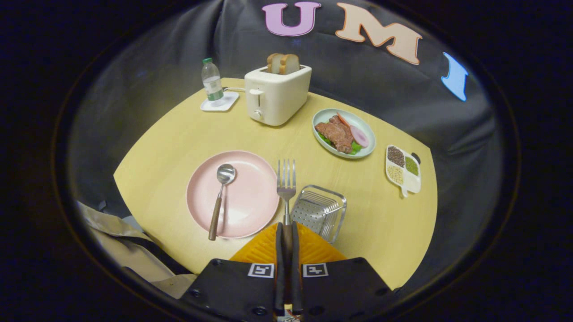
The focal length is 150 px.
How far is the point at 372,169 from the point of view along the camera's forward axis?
0.361m

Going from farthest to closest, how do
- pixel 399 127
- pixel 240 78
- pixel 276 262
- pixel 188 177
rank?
pixel 240 78, pixel 399 127, pixel 188 177, pixel 276 262

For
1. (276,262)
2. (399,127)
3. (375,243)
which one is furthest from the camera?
(399,127)

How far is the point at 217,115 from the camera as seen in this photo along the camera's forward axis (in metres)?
0.437

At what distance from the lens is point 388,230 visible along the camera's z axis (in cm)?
26.8

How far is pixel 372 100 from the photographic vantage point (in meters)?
0.504

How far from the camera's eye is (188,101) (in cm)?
48.8

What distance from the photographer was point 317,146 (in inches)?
15.42

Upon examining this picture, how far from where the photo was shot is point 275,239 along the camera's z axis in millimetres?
103

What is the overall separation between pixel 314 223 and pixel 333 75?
0.646 metres

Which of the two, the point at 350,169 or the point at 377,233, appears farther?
the point at 350,169

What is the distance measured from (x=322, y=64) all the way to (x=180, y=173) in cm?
70.6

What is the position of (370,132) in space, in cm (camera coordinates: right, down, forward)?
(25.6, -12.7, 40.6)

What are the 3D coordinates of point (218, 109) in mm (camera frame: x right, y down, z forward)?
(-257, -235, 441)

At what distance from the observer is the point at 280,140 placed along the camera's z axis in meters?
0.394

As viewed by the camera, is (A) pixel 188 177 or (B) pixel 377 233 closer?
(B) pixel 377 233

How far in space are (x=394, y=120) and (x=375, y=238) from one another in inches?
22.55

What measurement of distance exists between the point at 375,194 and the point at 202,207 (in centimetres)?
41.0

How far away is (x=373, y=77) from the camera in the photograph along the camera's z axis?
0.414m

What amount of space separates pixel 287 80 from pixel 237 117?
0.738ft

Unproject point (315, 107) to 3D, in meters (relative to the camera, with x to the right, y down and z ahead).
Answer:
(0.093, -0.251, 0.493)

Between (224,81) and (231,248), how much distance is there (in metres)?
0.843

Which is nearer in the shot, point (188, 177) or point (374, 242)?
point (374, 242)
